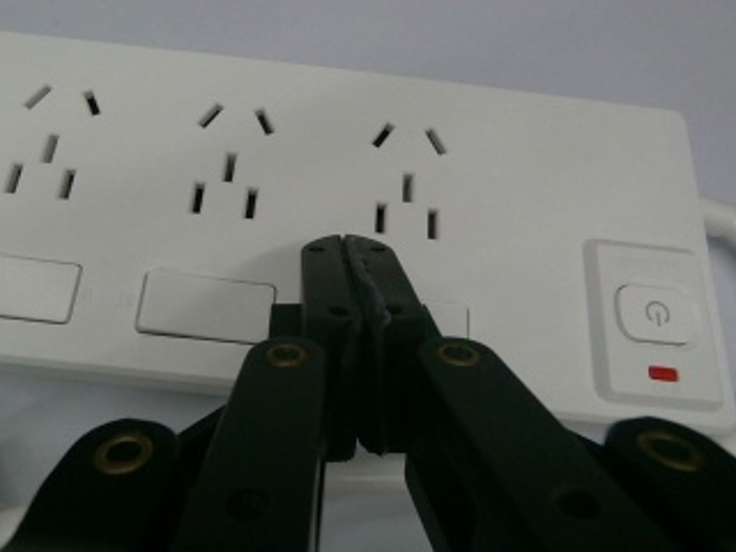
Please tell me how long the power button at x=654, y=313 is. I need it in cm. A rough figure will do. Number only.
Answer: 2
